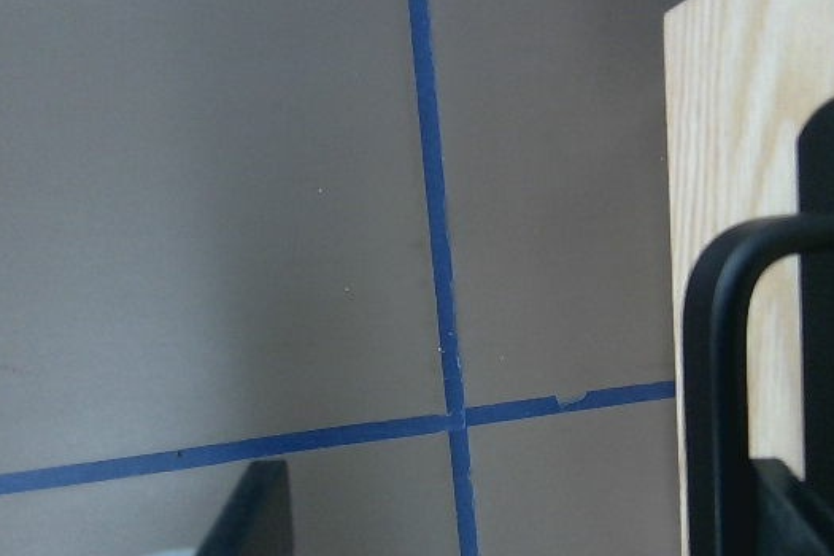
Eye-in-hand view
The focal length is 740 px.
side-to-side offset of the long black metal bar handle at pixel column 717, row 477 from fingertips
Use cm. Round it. Approximately 4cm to the right.
